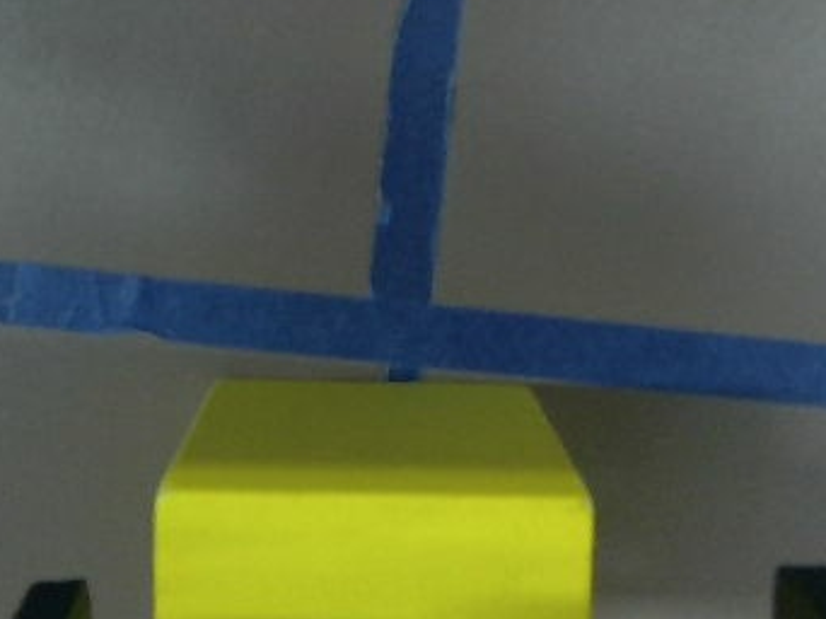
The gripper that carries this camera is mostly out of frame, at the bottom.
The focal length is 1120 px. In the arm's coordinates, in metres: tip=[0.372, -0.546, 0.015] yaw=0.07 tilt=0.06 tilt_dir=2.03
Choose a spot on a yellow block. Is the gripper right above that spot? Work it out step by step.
Yellow block: pixel (375, 567)
Spot straight below the gripper: (424, 600)
Error right in the picture ~ -0.007 m
Error up in the picture ~ 0.018 m
Picture right, in the arm's axes = (cos(yaw), sin(yaw)) = (cos(0.07), sin(0.07)) = (0.998, 0.070)
Picture up, in the arm's axes = (-sin(yaw), cos(yaw)) = (-0.070, 0.998)
Move = error right * picture right + error up * picture up = -0.007 * (0.998, 0.070) + 0.018 * (-0.070, 0.998) = (-0.008, 0.017) m
Goal = tip + move = (0.372, -0.546) + (-0.008, 0.017) = (0.364, -0.529) m
Distance to move = sqrt((-0.008)**2 + 0.017**2) = 0.019 m
Lined up (within 0.02 m)? 0.019 < 0.02, so yes
